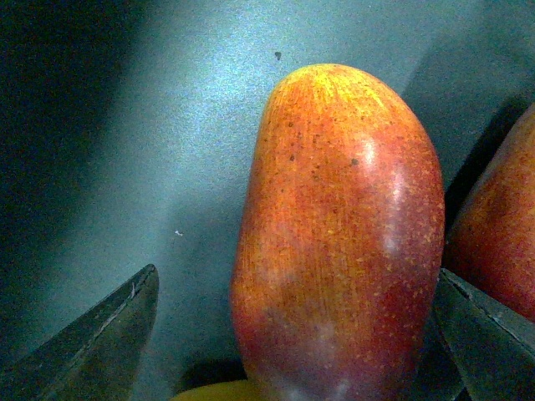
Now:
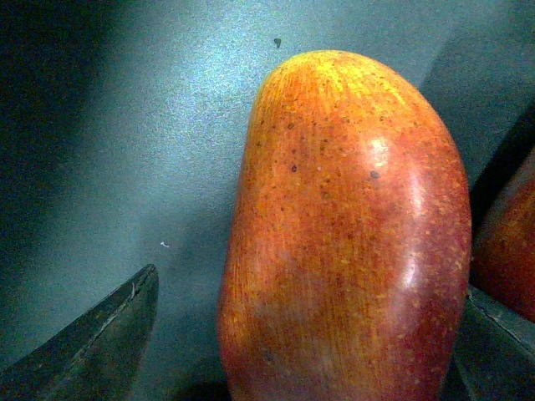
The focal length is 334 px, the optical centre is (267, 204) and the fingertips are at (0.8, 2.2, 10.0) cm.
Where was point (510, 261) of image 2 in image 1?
[475, 241]
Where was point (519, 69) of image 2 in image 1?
[491, 77]
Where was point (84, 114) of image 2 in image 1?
[110, 118]
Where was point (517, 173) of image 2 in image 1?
[486, 168]
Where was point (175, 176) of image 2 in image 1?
[188, 172]
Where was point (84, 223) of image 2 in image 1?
[107, 214]
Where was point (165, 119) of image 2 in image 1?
[180, 122]
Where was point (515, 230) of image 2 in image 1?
[480, 215]
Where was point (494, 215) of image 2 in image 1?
[465, 207]
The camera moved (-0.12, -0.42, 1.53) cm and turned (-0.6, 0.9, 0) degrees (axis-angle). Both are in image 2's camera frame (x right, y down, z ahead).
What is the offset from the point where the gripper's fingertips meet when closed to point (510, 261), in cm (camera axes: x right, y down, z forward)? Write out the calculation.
In image 1: (475, 241)
Lens distortion: small
Without the rotation = (475, 241) rotated by (0.6, -0.9, 0) degrees = (468, 237)
Shift in x = 468 - 510 = -42 px
Pixels from centre = 468 - 267 = 201 px
Depth = (focal length * move right - pixels from centre * move ahead) / shift = (334 * (-0.12) - 201 * 1.53) / (-42) = (-40.08 - 307.53) / (-42) = -347.61 / (-42) = 8.3 cm
Right of the camera = (x - centre x) * depth / focal length = (510 - 267) * 8.3 / 334 = 6.0 cm
Down from the camera = (y - centre y) * depth / focal length = (261 - 204) * 8.3 / 334 = 1.4 cm
Offset = (right, down, depth) - fingertips = (6.0, 1.4, 8.3) - (0.8, 2.2, 10.0) = (5.2, -0.8, -1.7) cm
Would the fingertips close on that exact spot? no
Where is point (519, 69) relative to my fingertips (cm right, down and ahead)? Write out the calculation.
In image 1: (491, 77)
Lens distortion: small
Without the rotation = (491, 77) rotated by (0.6, -0.9, 0) degrees = (484, 74)
Shift in x = 484 - 519 = -35 px
Pixels from centre = 484 - 267 = 217 px
Depth = (focal length * move right - pixels from centre * move ahead) / shift = (334 * (-0.12) - 217 * 1.53) / (-35) = (-40.08 - 332.01) / (-35) = -372.09 / (-35) = 10.6 cm
Right of the camera = (x - centre x) * depth / focal length = (519 - 267) * 10.6 / 334 = 8.0 cm
Down from the camera = (y - centre y) * depth / focal length = (69 - 204) * 10.6 / 334 = -4.3 cm
Offset = (right, down, depth) - fingertips = (8.0, -4.3, 10.6) - (0.8, 2.2, 10.0) = (7.2, -6.5, 0.6) cm
Would the fingertips close on that exact spot? no
